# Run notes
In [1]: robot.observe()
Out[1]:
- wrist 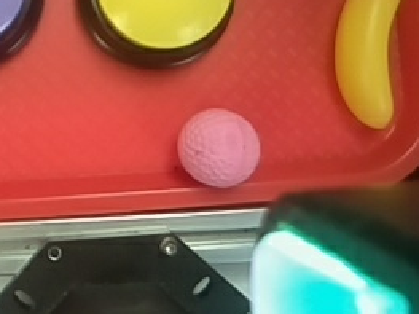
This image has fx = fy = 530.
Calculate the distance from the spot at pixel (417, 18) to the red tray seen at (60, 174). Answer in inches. 8.8
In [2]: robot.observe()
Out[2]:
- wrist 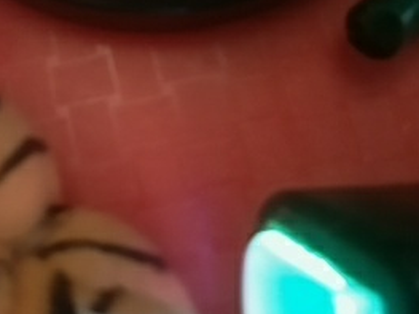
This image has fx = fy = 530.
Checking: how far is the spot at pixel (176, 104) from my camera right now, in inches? 3.4
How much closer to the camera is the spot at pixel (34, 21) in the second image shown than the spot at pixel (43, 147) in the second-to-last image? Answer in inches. 7.9
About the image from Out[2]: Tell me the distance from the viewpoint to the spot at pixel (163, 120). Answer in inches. 3.4
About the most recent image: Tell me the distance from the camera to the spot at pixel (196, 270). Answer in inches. 3.3
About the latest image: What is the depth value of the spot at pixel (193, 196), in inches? 3.4
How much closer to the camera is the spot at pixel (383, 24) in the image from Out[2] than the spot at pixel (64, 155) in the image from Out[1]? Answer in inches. 8.1
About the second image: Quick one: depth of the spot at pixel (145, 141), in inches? 3.3
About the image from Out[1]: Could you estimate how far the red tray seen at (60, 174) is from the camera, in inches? 11.3
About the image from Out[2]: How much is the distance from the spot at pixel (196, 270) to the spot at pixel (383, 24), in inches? 1.8
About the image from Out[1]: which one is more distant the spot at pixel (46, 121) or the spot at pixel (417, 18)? spot at pixel (417, 18)
